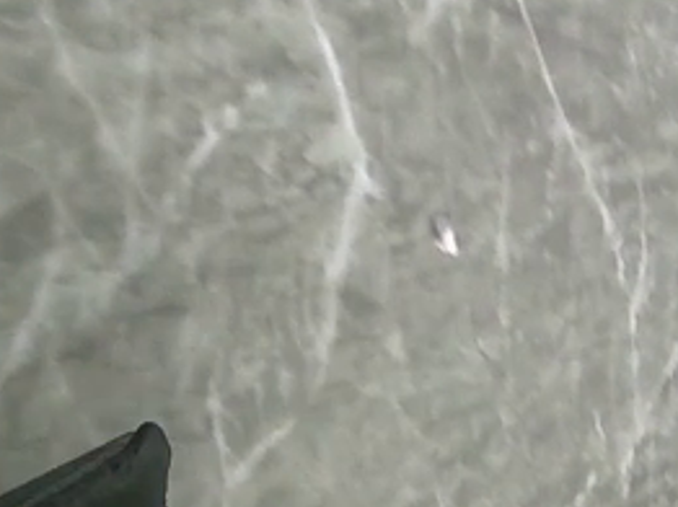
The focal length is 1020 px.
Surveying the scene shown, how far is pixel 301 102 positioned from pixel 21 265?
0.109m

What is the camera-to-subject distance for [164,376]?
292 mm

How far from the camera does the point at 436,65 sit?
0.382 m

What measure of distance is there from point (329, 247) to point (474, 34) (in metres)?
0.118

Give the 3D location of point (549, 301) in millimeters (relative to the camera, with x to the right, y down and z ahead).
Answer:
(83, 19, 390)

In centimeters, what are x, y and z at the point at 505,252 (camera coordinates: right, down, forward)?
(6.4, 0.0, 38.2)

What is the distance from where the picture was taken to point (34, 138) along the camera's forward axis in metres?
0.288

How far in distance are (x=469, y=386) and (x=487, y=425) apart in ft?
0.052

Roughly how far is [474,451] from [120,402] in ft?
0.426

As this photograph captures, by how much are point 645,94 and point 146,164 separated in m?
0.251

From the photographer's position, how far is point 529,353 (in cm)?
37.8

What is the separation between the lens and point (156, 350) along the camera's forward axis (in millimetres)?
293

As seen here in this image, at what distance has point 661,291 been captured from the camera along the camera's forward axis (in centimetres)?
43.3

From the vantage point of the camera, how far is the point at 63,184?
11.39 inches

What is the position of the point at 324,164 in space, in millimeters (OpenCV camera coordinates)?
(-4, -29, 342)

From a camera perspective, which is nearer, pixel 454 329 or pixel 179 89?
pixel 179 89

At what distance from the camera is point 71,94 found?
0.296 metres

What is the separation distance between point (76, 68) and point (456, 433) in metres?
0.167

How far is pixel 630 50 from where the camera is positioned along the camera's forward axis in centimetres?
45.7
